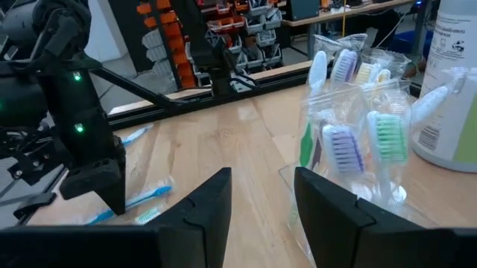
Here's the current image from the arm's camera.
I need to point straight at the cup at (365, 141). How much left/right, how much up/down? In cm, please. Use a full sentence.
Relative to where the gripper currently aims, the cup at (365, 141) lies 5.7 cm to the right and 0.7 cm up.
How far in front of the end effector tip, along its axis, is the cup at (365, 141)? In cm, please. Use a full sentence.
Ignoring sideways offset, the cup at (365, 141) is ahead of the fingertips along the gripper's axis by 2.4 cm.
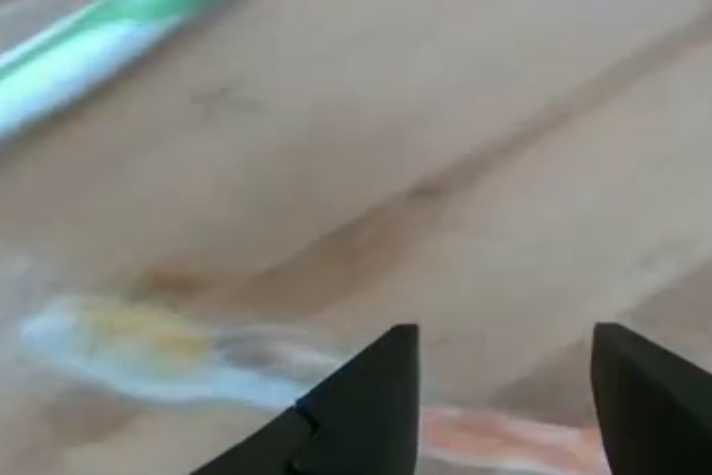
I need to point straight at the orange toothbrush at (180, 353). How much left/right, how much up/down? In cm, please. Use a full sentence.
Relative to where the gripper currently aims, the orange toothbrush at (180, 353) lies 6.3 cm to the left and 1.2 cm down.
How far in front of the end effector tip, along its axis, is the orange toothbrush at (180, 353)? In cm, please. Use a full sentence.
Ignoring sideways offset, the orange toothbrush at (180, 353) is ahead of the fingertips along the gripper's axis by 1.7 cm.
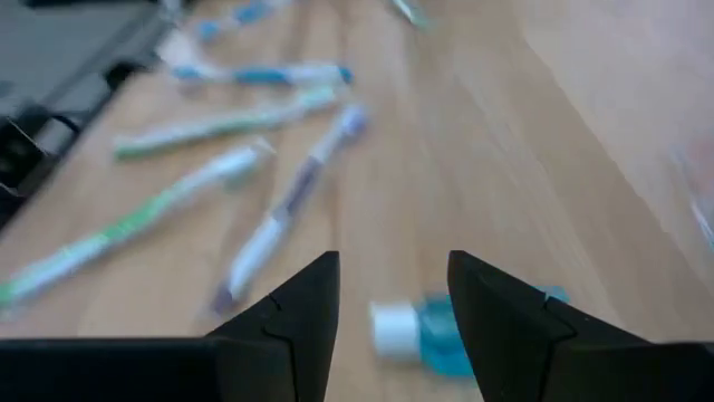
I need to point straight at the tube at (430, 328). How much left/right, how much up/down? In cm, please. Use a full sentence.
Relative to where the gripper currently aims, the tube at (430, 328) lies 2.1 cm to the right and 5.1 cm down.
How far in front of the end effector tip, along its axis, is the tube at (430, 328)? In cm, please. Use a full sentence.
Ignoring sideways offset, the tube at (430, 328) is ahead of the fingertips along the gripper's axis by 3.2 cm.
